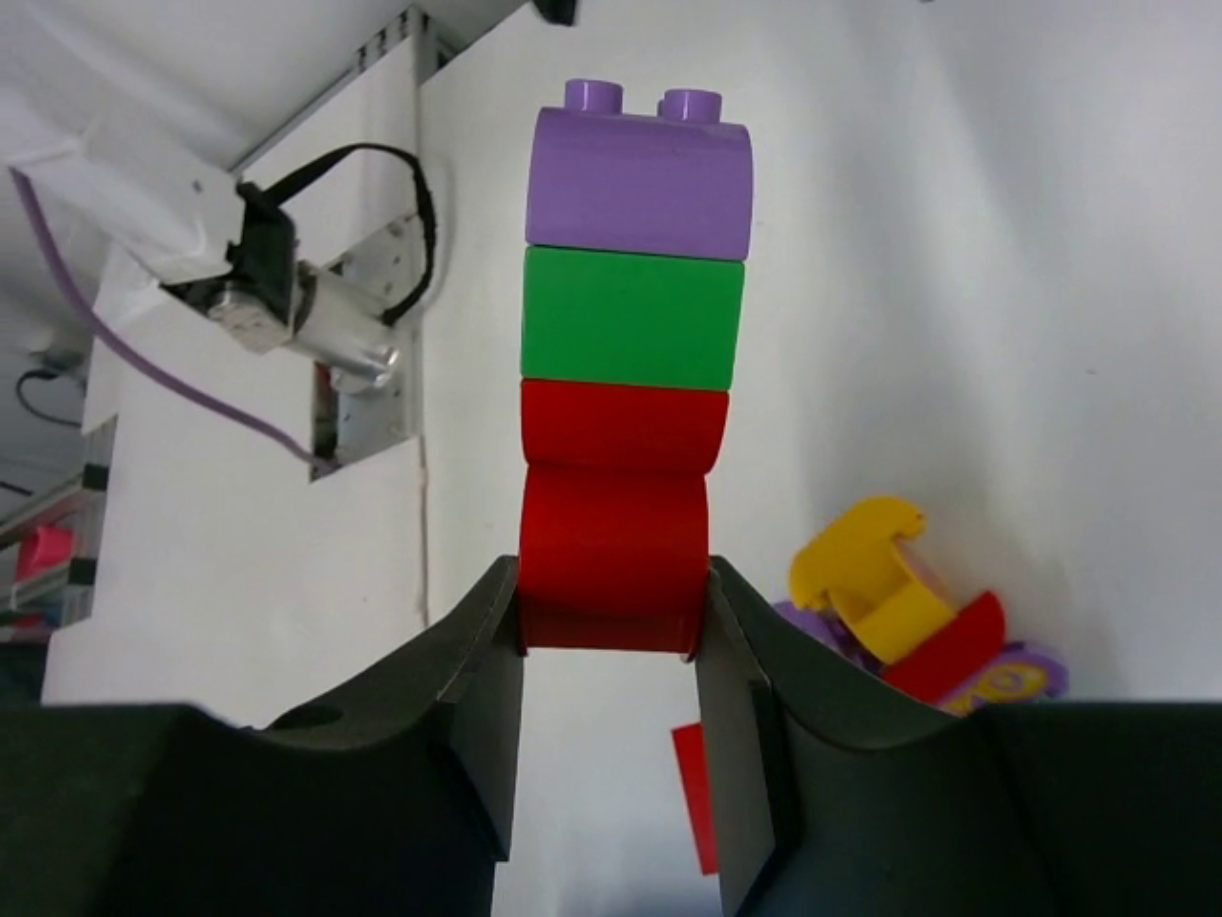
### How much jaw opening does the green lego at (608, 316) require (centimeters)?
approx. 1.9 centimeters

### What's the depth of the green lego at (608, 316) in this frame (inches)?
approx. 4.3 inches

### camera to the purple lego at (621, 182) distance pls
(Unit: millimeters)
approx. 104 millimeters

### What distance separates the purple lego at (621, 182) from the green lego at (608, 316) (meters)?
approx. 0.018 meters

